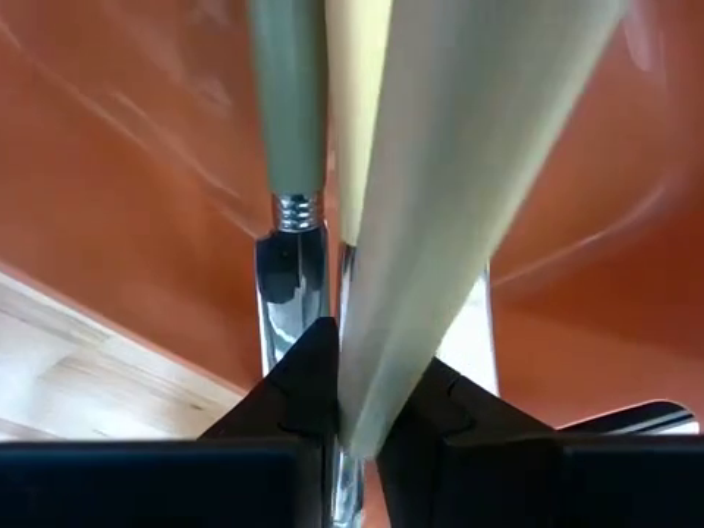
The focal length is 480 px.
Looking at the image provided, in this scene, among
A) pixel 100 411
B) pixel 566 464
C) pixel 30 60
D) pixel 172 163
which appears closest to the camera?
pixel 566 464

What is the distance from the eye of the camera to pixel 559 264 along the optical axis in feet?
0.546

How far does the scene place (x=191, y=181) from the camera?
13.1 centimetres

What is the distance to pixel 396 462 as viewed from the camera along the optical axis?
0.081 m

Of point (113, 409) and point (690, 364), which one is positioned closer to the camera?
point (690, 364)

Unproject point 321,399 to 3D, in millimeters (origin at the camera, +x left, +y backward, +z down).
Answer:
(4, -68, 19)

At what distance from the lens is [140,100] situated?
0.378ft

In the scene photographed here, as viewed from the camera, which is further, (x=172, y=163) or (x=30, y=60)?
(x=172, y=163)

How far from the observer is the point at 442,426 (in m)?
0.064

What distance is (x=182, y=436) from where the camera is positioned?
0.254m

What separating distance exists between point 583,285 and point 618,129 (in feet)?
0.167

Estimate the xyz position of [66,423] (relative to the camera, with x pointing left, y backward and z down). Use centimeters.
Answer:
(14.7, -23.3, 8.2)

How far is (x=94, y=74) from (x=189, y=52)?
24 mm

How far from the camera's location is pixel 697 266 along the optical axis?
0.142m

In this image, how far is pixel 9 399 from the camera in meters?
0.212

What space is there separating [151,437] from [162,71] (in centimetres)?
21.7

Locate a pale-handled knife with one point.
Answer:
[461, 175]
